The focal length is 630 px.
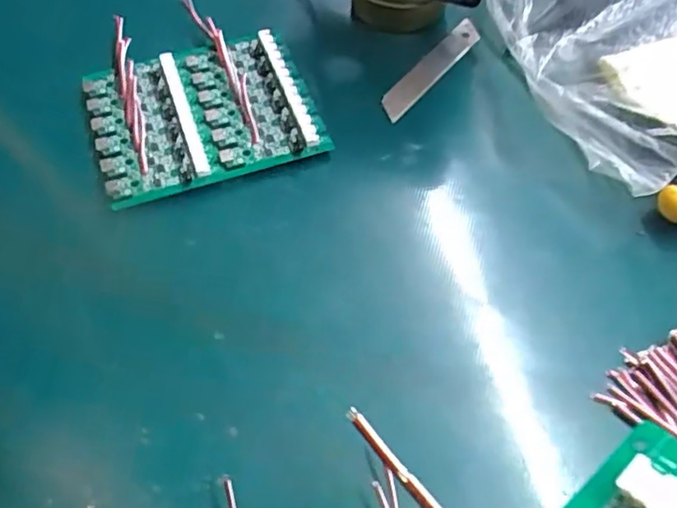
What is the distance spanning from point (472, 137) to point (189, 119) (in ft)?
0.562

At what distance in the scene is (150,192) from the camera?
33.4 centimetres

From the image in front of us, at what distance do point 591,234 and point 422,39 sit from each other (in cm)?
16.0

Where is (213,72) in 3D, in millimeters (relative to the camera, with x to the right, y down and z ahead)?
(-76, -111, 379)

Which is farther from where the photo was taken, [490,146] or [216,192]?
[490,146]

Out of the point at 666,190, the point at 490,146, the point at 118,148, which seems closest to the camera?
the point at 666,190

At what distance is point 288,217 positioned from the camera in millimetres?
338

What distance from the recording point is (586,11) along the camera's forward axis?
335 millimetres

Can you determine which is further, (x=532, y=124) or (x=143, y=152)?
(x=532, y=124)

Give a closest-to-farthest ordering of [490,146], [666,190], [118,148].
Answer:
[666,190] → [118,148] → [490,146]

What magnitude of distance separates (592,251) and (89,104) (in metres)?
0.316

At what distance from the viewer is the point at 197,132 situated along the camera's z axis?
35.2 centimetres

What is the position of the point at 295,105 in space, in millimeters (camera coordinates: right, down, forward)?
(-25, -85, 359)

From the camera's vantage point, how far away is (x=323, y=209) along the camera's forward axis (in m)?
0.340

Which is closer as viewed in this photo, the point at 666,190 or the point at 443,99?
the point at 666,190

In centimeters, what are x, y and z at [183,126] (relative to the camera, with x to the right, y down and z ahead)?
(-8.9, -7.3, 35.5)

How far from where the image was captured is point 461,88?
1.267 ft

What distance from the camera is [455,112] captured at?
0.384 meters

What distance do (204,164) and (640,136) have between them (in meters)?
0.227

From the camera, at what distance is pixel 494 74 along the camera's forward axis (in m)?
0.400

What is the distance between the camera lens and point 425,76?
0.381 meters

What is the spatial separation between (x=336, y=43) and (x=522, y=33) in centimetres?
12.9

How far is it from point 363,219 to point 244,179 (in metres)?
0.070
